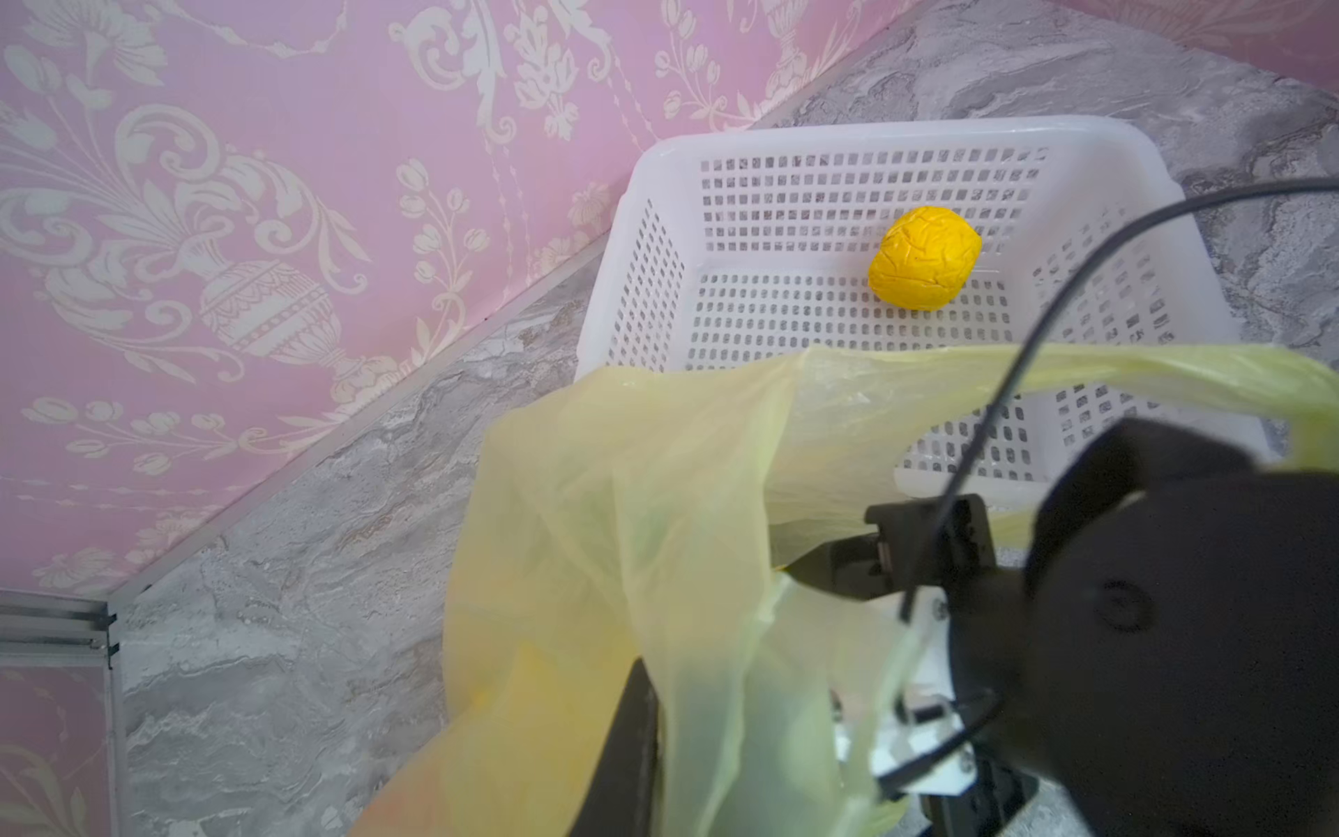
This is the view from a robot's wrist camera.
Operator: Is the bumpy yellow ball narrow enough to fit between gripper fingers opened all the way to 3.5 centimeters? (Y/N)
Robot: N
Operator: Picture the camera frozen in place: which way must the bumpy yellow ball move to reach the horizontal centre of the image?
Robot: left
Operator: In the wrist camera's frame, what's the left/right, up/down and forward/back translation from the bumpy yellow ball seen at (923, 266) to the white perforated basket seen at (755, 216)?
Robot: left: 11.0 centimeters, up: 6.0 centimeters, forward: 6.9 centimeters
